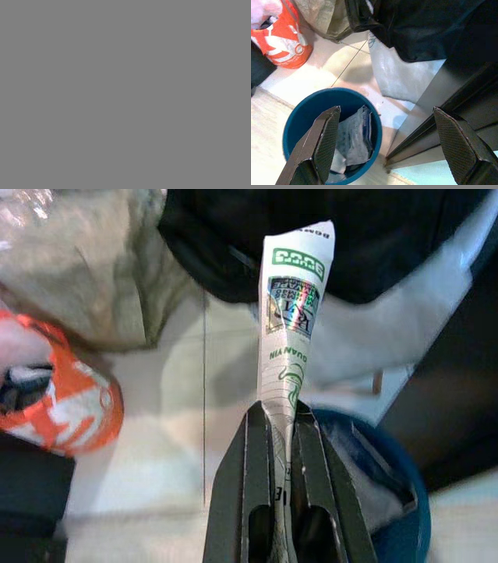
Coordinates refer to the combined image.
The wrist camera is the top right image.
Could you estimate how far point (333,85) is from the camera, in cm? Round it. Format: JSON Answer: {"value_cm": 89}
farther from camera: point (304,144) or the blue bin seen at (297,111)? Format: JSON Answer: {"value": "blue bin seen at (297,111)"}
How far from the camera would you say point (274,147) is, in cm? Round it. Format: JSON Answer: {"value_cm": 72}
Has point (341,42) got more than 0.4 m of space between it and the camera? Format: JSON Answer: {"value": true}
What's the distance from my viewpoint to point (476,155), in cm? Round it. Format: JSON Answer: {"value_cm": 7}
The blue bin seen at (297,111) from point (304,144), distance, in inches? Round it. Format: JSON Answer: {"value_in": 19}
